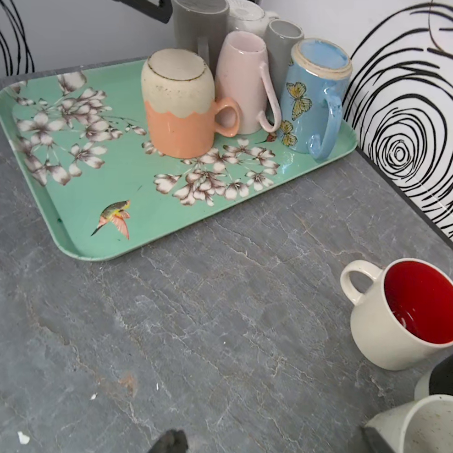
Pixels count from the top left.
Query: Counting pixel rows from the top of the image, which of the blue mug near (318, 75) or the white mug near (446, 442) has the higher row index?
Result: The white mug.
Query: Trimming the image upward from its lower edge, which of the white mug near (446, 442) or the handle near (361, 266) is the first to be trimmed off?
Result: The white mug.
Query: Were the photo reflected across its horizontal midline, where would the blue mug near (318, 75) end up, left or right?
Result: Right.
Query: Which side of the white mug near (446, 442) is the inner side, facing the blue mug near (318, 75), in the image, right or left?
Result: Left.
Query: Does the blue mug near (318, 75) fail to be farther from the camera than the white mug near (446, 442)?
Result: No.
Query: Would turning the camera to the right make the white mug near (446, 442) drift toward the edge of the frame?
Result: No.
